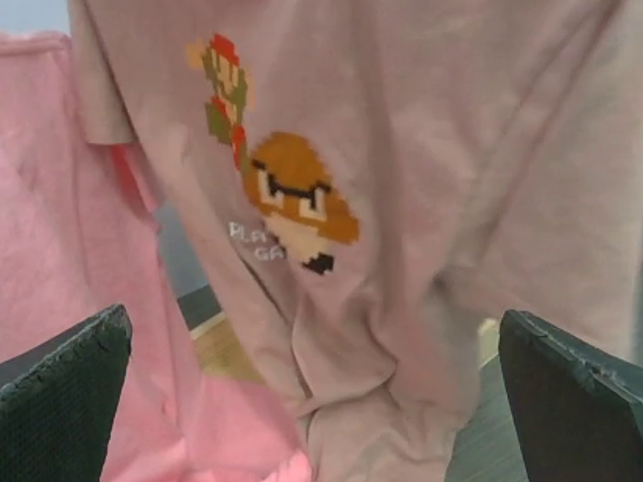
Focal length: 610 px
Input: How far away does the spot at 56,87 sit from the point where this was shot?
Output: Around 48.9cm.
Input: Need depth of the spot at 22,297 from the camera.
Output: Looks like 39.7cm.
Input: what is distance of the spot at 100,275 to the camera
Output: 51.7cm from the camera.
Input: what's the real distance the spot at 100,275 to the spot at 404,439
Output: Best guess: 32.1cm.
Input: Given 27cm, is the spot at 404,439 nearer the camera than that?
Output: no
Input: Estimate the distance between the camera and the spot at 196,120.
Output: The depth is 45.9cm.
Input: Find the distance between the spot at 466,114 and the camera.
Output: About 31.0cm.
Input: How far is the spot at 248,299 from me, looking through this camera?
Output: Around 53.1cm.
